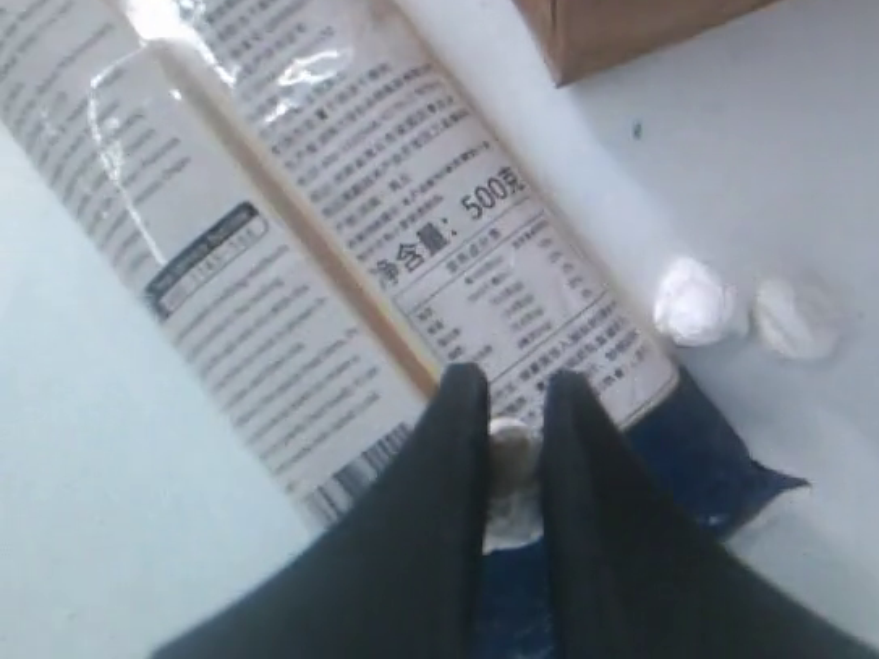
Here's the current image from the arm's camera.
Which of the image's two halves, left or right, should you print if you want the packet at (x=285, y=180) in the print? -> Left.
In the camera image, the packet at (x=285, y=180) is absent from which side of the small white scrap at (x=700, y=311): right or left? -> Right.
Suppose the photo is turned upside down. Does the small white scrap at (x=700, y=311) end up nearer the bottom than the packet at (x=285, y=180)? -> No.
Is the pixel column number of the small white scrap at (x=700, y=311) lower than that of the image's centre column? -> No.
